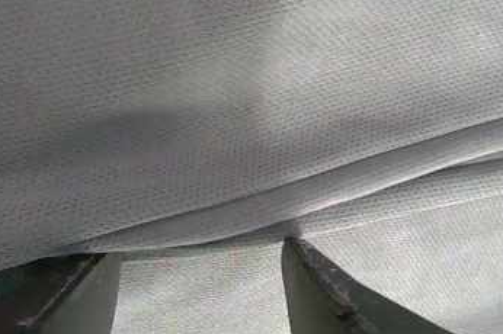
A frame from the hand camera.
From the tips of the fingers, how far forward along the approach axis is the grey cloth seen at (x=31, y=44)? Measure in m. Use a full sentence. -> Looking down the gripper's axis, the fingertips are behind the grey cloth seen at (x=31, y=44) by 0.010m.
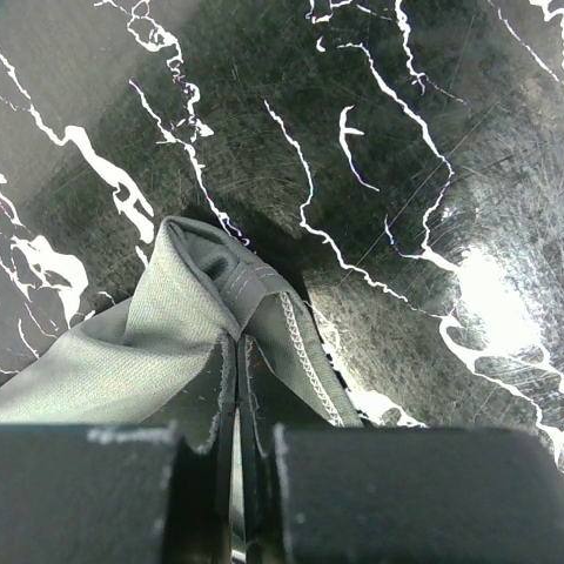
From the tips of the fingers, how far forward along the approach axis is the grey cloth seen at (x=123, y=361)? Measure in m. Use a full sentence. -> Looking down the gripper's axis, the fingertips are behind the grey cloth seen at (x=123, y=361) by 0.015m.
